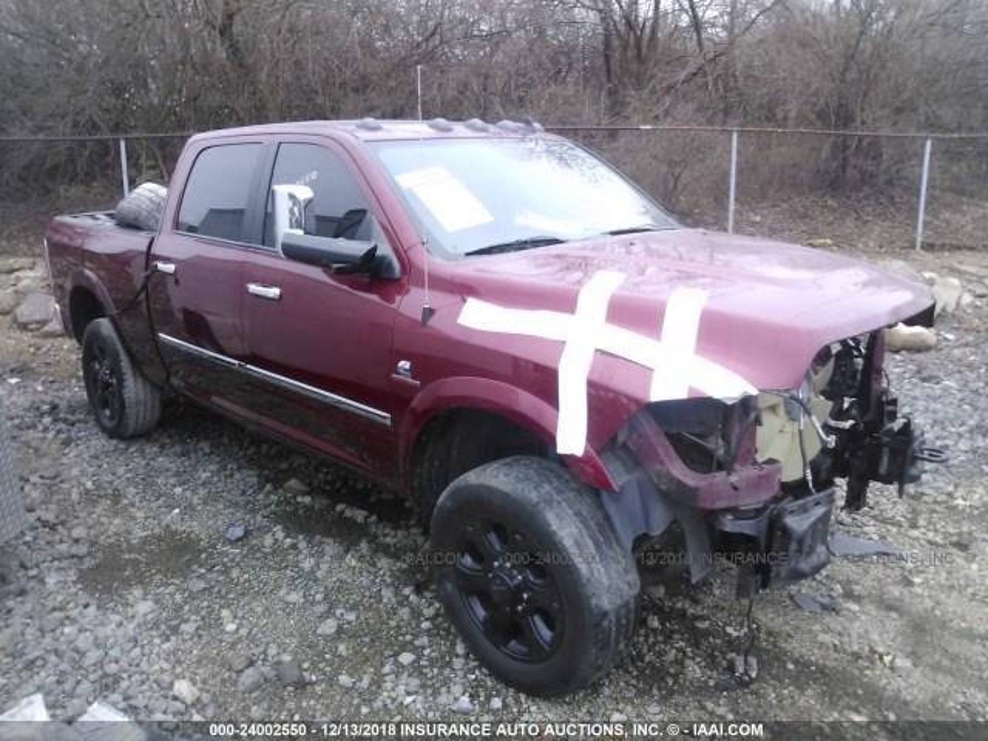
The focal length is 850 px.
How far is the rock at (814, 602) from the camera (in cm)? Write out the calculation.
Edge pixels: (789, 597), (839, 610)
True size ≈ 20.7 cm
Size in pixels = √((839 - 789)² + (610 - 597)²) = 52 px
Distance from the camera = focal length · true size / size in pixels = 850 · 20.7 / 52 = 338.4 cm
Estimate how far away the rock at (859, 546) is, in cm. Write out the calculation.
Edge pixels: (828, 545), (894, 547)
True size ≈ 29.4 cm
Size in pixels = √((894 - 828)² + (547 - 545)²) = 66 px
Distance from the camera = focal length · true size / size in pixels = 850 · 29.4 / 66 = 378.6 cm
